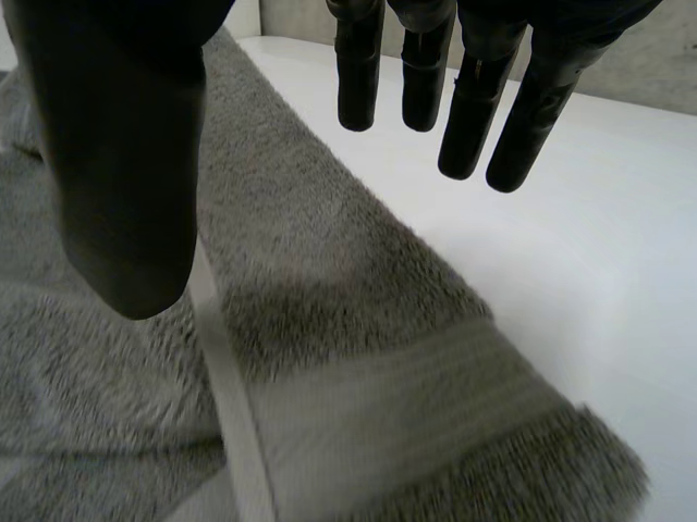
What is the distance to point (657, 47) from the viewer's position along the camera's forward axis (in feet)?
1.810

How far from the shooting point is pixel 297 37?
0.899 meters

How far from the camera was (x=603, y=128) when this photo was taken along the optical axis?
511 mm

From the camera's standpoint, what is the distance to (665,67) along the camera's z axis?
1.823ft

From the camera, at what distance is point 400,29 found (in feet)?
2.472

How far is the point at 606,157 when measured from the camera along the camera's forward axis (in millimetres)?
448

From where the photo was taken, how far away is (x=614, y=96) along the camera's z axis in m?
0.603

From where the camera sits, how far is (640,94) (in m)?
0.584

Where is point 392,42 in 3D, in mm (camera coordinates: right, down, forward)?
(87, -390, 776)

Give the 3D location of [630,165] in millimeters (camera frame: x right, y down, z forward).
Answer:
(290, -93, 432)

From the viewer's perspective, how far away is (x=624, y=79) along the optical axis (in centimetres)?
58.8
